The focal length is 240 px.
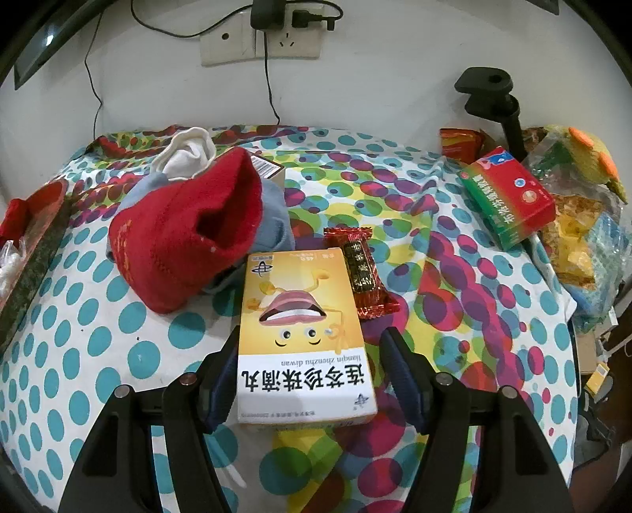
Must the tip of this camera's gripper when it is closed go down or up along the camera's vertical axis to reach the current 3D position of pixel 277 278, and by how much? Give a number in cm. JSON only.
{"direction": "up", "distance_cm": 3.2}

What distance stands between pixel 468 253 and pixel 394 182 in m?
0.107

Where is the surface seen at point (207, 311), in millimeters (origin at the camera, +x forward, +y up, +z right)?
(135, -26, -64)

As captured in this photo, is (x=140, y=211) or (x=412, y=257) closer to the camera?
(x=140, y=211)

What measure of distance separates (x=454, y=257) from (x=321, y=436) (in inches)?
6.29

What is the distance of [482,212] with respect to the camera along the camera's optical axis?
0.217m

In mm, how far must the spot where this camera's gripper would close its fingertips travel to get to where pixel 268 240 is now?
59

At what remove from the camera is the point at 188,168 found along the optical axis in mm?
183

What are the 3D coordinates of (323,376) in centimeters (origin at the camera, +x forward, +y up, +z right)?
(8.4, -3.9, 0.3)

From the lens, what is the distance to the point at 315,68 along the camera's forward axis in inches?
9.57

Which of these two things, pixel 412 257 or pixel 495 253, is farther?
pixel 495 253

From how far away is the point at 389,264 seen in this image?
16.2 cm

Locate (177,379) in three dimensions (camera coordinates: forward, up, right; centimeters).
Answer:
(6.9, -3.8, -4.7)

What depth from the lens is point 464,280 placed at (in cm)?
15.8

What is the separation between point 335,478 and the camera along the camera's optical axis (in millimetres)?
81

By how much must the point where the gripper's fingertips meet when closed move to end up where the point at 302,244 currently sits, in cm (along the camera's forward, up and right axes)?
(4.3, 5.4, -1.0)

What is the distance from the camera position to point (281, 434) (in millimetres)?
93

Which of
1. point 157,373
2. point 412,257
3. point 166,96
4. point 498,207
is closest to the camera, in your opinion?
point 157,373

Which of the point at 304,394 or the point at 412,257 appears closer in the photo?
the point at 304,394

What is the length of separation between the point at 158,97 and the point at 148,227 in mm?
376

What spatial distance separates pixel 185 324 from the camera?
0.422 ft

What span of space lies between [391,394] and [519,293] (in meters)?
0.146

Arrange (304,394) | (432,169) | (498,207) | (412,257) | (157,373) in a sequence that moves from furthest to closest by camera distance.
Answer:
(432,169)
(498,207)
(412,257)
(157,373)
(304,394)

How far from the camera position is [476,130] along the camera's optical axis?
0.264 meters

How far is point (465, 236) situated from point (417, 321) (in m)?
0.110

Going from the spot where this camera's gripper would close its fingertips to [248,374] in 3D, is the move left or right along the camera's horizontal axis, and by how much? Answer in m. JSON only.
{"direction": "left", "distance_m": 0.026}

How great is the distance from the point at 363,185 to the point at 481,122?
0.246 metres
